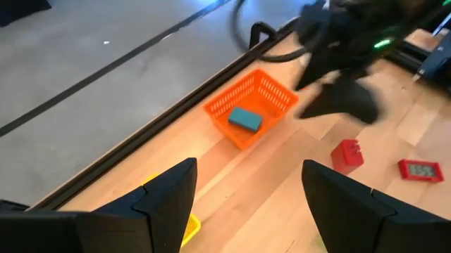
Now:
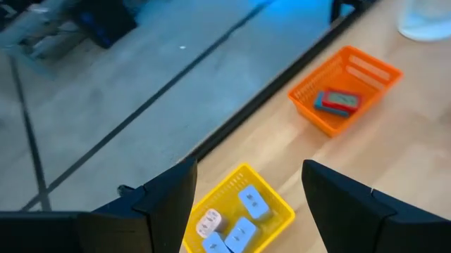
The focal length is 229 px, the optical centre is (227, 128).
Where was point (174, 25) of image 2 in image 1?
[98, 17]
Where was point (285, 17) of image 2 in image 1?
[216, 31]
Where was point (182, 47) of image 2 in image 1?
[106, 42]
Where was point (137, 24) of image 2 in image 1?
[49, 7]
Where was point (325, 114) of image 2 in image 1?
[236, 128]
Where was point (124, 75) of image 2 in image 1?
[25, 63]
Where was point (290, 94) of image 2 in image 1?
[206, 107]
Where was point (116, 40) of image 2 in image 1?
[16, 19]
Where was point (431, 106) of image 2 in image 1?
[318, 128]
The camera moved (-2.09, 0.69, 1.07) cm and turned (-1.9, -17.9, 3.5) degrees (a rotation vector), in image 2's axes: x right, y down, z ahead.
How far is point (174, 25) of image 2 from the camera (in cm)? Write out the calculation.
Same point in image 1: (98, 17)
Lens distortion: small
Without the rotation = (98, 17) rotated by (1.9, 17.9, -3.5) degrees = (173, 26)
Disparity in x = 173 - 174 = -1 px, too small to triangulate
Depth ≈ 230.4 cm
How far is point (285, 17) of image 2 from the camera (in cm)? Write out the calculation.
Same point in image 1: (216, 31)
Lens distortion: small
Without the rotation = (216, 31) rotated by (1.9, 17.9, -3.5) degrees = (283, 17)
Disparity in x = 283 - 285 = -2 px, too small to triangulate
Depth ≈ 188.2 cm
